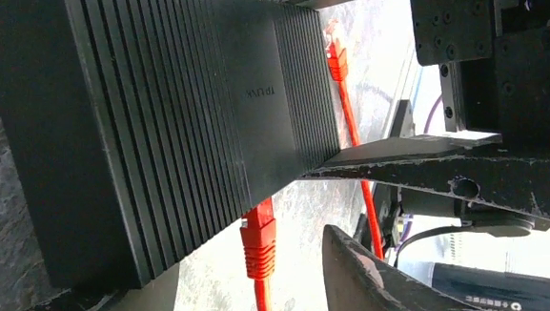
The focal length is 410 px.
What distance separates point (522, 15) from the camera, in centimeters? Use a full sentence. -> Along the camera's viewing axis, point (522, 15) is 16.4 cm out.
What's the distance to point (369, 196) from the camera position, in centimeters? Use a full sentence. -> In camera coordinates, point (369, 196) has a depth of 34.2 cm.
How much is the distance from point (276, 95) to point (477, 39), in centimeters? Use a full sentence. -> The vector from point (276, 95) to point (477, 39) has a length of 8.6 cm.
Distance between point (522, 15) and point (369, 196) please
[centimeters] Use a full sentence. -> The distance of point (522, 15) from point (369, 196) is about 19.9 cm.
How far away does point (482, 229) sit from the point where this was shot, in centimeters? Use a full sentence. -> From where the picture was taken, point (482, 229) is about 36.8 cm away.
